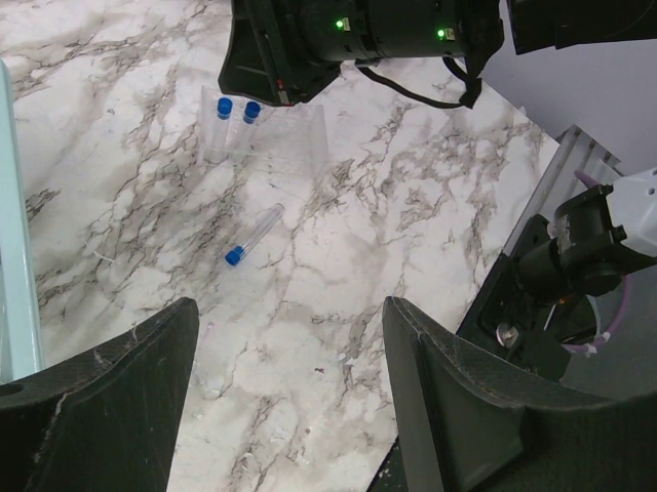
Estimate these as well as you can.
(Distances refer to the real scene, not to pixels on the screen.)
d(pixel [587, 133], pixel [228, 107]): 0.583 metres.
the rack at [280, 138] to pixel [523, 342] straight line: 0.349 metres.
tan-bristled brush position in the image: Not in this picture.
